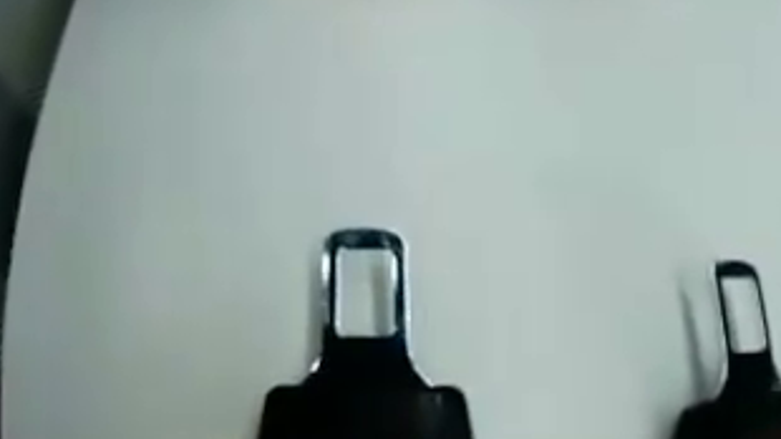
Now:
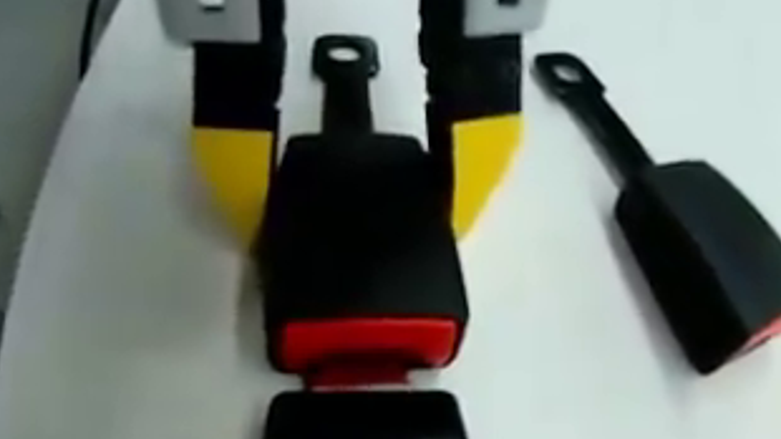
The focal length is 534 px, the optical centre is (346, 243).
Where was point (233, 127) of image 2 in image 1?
out of view
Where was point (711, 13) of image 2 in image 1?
out of view
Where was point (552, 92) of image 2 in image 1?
out of view
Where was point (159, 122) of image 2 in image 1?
out of view
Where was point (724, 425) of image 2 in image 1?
[596, 0]
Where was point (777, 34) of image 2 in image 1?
out of view
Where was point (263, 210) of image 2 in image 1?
out of view
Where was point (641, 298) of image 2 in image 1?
out of view
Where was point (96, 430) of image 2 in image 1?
[147, 8]
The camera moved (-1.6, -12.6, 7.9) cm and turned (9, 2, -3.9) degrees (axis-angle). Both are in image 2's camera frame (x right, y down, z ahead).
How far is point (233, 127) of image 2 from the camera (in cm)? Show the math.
In image 1: out of view, so can't triangulate
Depth ≈ 12.9 cm
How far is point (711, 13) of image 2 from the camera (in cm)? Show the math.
In image 1: out of view, so can't triangulate
Depth ≈ 28.8 cm
